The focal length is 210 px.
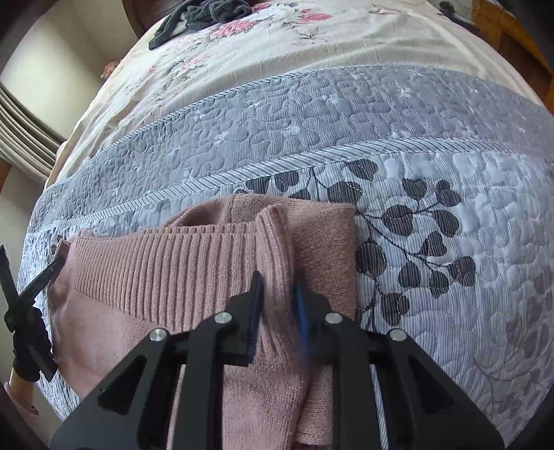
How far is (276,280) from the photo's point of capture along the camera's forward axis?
108mm

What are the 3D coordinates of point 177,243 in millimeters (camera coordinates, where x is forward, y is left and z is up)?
(153, 78, -12)

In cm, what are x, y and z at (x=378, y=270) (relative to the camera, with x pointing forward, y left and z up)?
(12.4, -6.5, -2.8)

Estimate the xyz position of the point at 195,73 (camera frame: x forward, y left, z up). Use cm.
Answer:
(35.0, 18.1, 33.6)

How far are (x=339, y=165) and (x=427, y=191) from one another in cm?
7.4

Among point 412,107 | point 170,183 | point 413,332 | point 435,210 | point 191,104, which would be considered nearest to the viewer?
point 413,332

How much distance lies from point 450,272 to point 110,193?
454 millimetres

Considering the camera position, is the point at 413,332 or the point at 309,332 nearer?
the point at 309,332

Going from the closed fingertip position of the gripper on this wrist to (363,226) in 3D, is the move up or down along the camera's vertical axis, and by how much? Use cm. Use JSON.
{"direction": "up", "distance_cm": 3.7}

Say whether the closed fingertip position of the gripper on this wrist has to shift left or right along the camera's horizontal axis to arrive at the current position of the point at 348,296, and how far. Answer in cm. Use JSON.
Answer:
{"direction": "right", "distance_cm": 3.9}

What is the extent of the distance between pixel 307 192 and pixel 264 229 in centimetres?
6.1

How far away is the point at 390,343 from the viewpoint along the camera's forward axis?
2.39 inches

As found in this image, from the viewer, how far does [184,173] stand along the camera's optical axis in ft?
0.776

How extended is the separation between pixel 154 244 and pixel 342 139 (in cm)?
18.7

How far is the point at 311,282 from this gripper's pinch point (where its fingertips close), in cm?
2.3

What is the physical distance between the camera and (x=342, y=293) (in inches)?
4.43

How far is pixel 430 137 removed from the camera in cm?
14.0

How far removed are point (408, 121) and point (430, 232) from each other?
11.0cm

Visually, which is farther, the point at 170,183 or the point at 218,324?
the point at 170,183

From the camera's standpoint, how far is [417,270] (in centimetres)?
11.2

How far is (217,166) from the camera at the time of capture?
0.217m

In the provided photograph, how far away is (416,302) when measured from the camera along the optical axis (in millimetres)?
105

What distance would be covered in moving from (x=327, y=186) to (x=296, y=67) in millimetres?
215

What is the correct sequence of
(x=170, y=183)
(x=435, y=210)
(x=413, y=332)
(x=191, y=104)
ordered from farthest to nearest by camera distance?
(x=191, y=104)
(x=170, y=183)
(x=435, y=210)
(x=413, y=332)

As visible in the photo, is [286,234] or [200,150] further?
[200,150]

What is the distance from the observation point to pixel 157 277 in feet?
0.477

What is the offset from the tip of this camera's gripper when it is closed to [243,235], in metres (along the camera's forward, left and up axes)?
(0.010, 0.023, 0.031)
